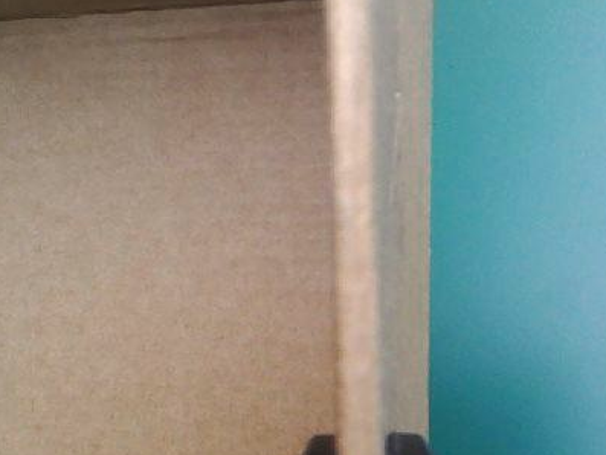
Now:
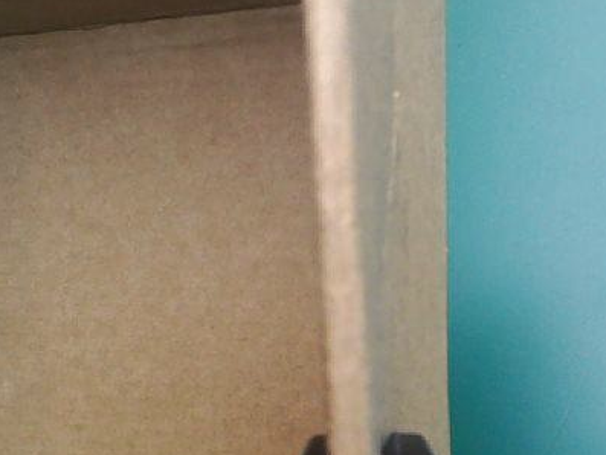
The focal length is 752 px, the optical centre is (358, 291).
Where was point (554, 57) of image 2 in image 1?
[523, 82]
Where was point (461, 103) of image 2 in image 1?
[440, 115]
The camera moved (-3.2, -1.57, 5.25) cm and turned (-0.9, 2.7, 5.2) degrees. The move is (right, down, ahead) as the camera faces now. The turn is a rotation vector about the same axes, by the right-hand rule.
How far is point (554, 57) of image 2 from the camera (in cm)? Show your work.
In image 1: (523, 82)
Lens distortion: small
Without the rotation = (523, 82) rotated by (0.9, -2.7, -5.2) degrees = (467, 59)
Disparity in x = 467 - 554 = -87 px
Pixels from centre = 467 - 358 = 109 px
Depth = (focal length * move right - pixels from centre * move ahead) / disparity = (752 * (-3.2) - 109 * 5.25) / (-87) = (-2406.4 - 572.25) / (-87) = -2978.65 / (-87) = 34.2 cm
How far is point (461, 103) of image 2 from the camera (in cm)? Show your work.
In image 1: (440, 115)
Lens distortion: small
Without the rotation = (440, 115) rotated by (0.9, -2.7, -5.2) degrees = (388, 98)
Disparity in x = 388 - 461 = -73 px
Pixels from centre = 388 - 358 = 30 px
Depth = (focal length * move right - pixels from centre * move ahead) / disparity = (752 * (-3.2) - 30 * 5.25) / (-73) = (-2406.4 - 157.5) / (-73) = -2563.9 / (-73) = 35.1 cm
